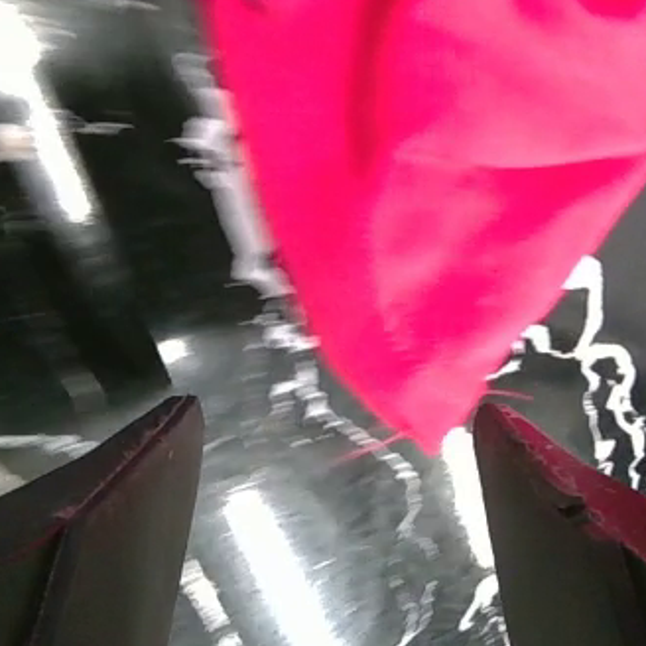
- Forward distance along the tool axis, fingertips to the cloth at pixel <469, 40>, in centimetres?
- Roughly 5.2cm
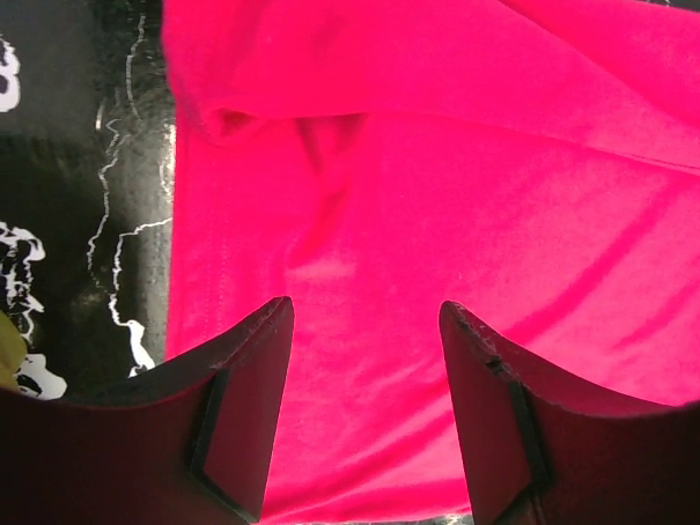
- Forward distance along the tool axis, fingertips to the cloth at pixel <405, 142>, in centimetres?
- Roughly 9.5cm
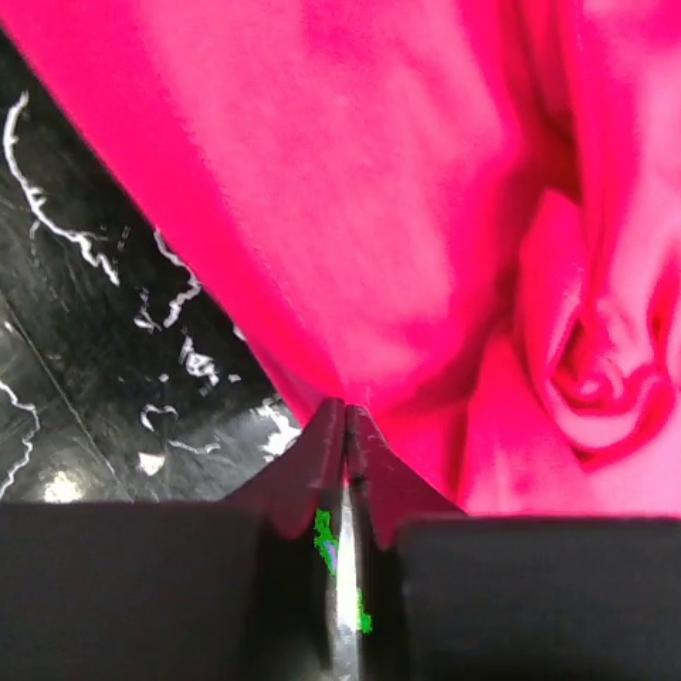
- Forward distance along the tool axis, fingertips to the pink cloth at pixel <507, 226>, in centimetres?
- Roughly 3.7cm
